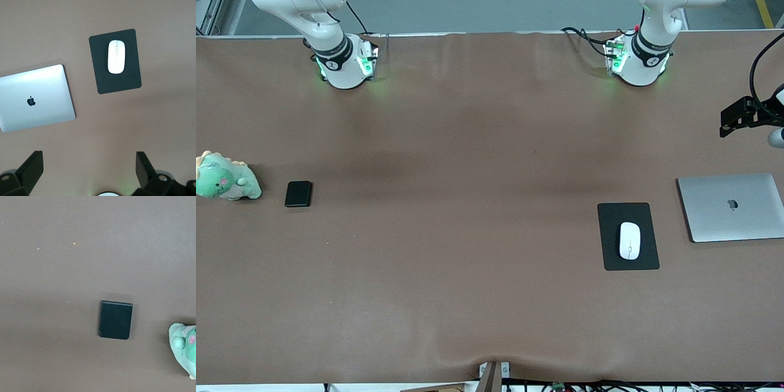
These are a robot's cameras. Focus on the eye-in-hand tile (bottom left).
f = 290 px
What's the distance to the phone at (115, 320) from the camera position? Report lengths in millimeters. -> 652 mm
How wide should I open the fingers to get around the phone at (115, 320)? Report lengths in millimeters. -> 72 mm
